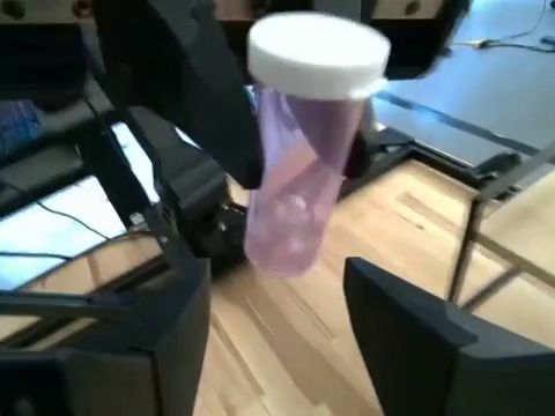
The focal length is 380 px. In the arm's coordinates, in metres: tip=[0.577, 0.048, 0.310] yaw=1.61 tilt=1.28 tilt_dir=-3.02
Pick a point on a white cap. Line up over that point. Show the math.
White cap: pixel (331, 68)
Where the gripper would land: (283, 271)
Error right in the picture ≈ 0.019 m
Error up in the picture ≈ -0.002 m
Picture right, in the arm's axes = (cos(yaw), sin(yaw)) = (cos(1.61), sin(1.61)) = (-0.039, 0.999)
Picture up, in the arm's axes = (-sin(yaw), cos(yaw)) = (-0.999, -0.039)
Move = error right × picture right + error up × picture up = 0.019 × (-0.039, 0.999) + (-0.002) × (-0.999, -0.039) = (0.001, 0.019) m
Goal = tip + move = (0.577, 0.048) + (0.001, 0.019) = (0.578, 0.067) m
Distance to move = √(0.001² + 0.019²) = 0.019 m
Lined up before moving (within 0.02 m)? 0.019 < 0.02, so yes
